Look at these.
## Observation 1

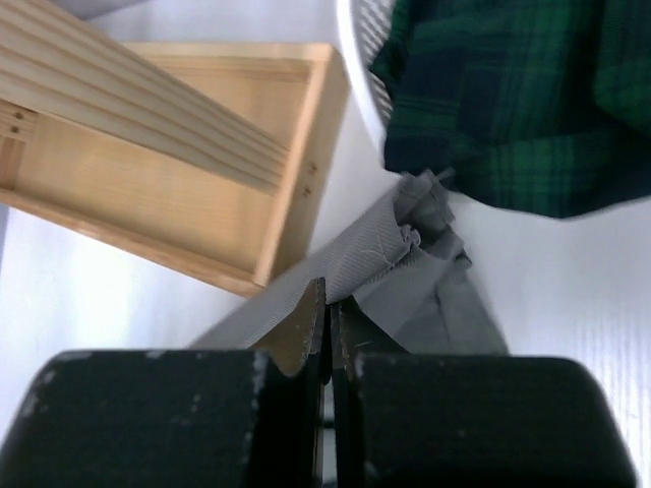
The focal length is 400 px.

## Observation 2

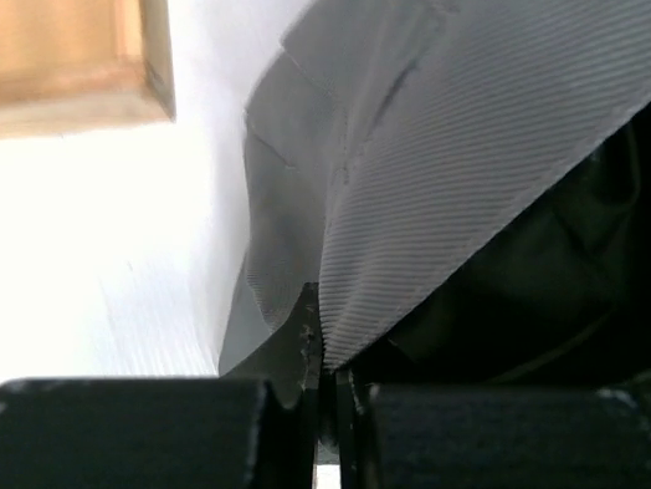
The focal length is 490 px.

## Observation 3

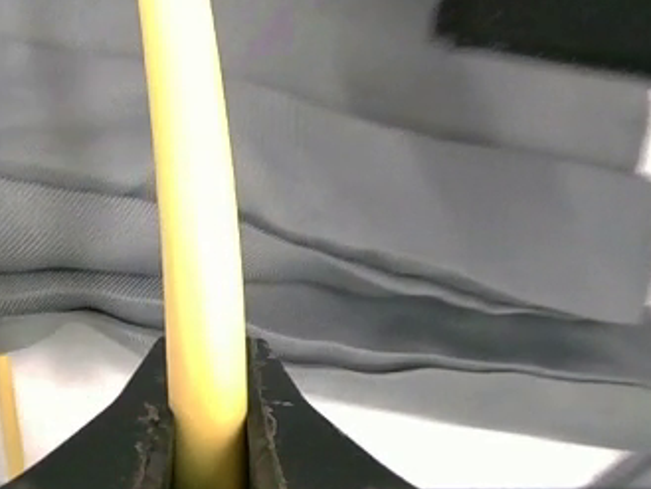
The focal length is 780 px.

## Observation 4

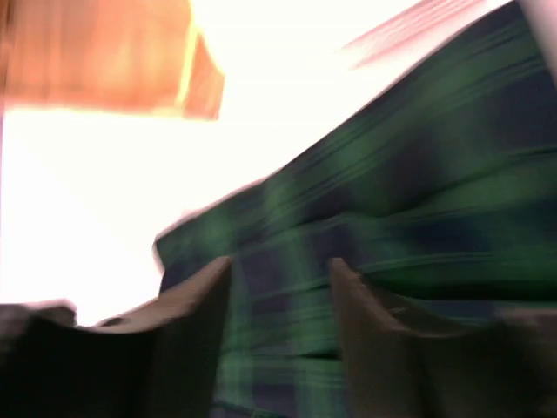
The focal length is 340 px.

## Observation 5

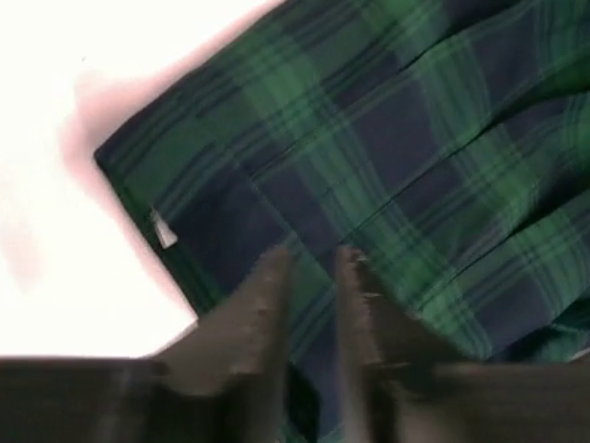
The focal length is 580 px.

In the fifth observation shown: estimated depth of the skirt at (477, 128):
319 mm
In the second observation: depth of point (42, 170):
309 mm
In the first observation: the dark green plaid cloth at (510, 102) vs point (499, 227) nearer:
The dark green plaid cloth at (510, 102)
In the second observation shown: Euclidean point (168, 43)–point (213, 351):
199 mm
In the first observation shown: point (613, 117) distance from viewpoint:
186 mm
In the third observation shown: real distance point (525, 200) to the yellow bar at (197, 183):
187 mm
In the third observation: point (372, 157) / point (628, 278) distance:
100 mm
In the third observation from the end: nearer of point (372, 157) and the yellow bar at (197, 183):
The yellow bar at (197, 183)
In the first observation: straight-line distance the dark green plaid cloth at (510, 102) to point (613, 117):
65 mm
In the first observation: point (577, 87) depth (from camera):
226 mm
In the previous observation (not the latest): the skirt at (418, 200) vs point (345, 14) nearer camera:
The skirt at (418, 200)
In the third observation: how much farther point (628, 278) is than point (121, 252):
80 mm
